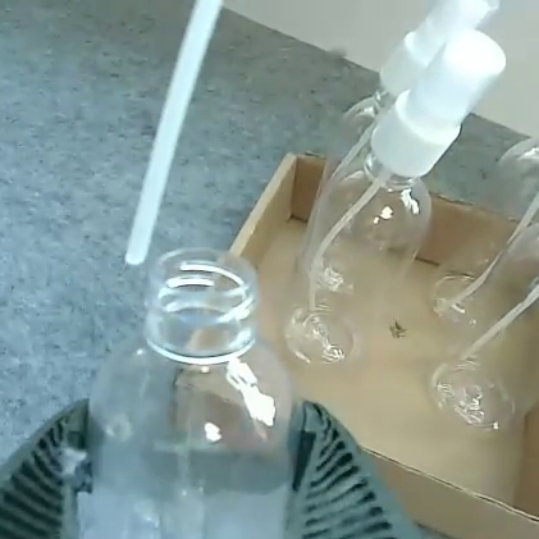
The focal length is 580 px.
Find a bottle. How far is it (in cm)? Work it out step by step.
Position in the image: (368, 229)
Edge pixels: (344, 174), (429, 214)
Apparent span = sqrt((429 - 344)^2 + (214 - 174)^2) = 94 px
True span: about 3.4 cm
Distance = focal length * true span / apparent span = 580 * 3.4 / 94 = 21.0 cm
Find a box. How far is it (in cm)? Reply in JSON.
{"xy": [512, 493], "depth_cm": 23.5}
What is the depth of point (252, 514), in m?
0.12
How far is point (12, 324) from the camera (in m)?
0.27
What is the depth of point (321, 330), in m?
0.28
